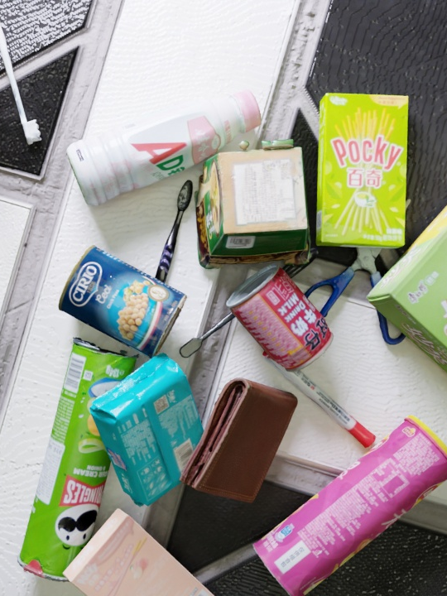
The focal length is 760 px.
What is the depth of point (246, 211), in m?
0.69
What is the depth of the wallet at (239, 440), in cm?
76.4
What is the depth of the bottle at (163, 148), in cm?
77.5
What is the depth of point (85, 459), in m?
0.74
